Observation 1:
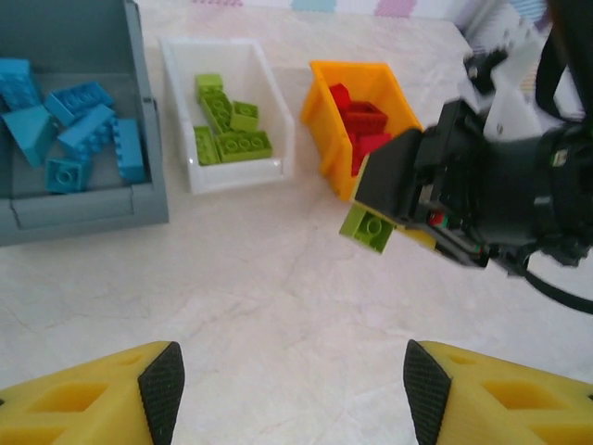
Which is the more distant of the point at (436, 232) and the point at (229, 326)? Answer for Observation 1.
The point at (229, 326)
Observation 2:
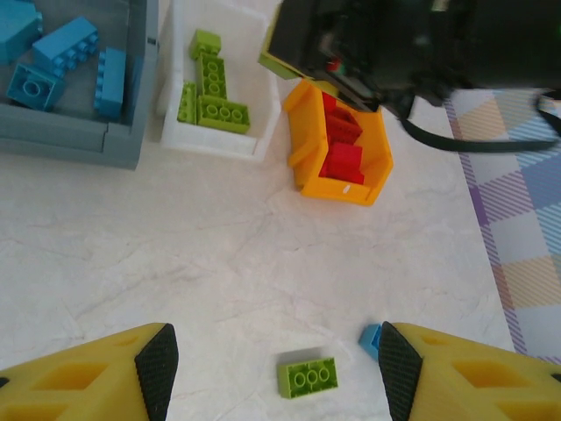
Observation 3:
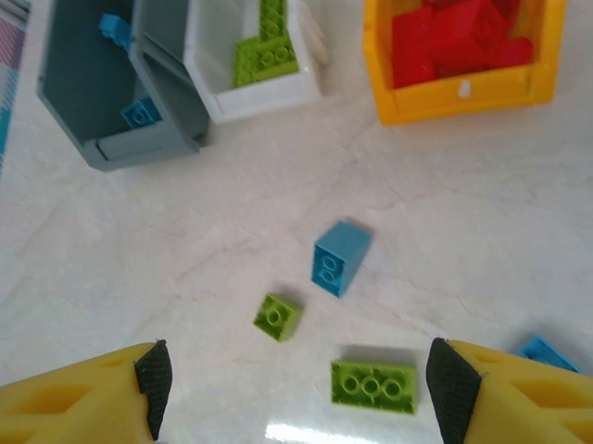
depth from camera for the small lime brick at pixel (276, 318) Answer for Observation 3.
Around 32.4 centimeters
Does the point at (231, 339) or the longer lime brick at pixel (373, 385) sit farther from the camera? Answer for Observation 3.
The point at (231, 339)
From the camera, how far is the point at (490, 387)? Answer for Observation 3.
Around 6.6 centimeters
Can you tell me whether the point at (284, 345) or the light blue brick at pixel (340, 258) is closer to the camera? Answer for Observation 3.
The light blue brick at pixel (340, 258)
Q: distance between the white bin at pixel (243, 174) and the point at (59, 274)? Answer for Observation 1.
Around 20.4 centimeters
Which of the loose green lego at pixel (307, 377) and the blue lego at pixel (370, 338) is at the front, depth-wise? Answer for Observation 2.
The loose green lego
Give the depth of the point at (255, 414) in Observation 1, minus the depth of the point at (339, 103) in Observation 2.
-19.2 centimeters
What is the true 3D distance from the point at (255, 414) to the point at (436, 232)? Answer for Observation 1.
Around 24.0 centimeters
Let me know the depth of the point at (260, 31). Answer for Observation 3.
Around 37.9 centimeters
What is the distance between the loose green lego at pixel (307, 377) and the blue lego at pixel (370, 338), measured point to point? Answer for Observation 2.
Around 10.6 centimeters
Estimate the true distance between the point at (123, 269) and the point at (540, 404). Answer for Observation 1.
Around 36.0 centimeters
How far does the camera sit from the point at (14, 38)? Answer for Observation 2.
Around 31.1 centimeters
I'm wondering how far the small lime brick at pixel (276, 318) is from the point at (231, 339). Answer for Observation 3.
Around 6.6 centimeters
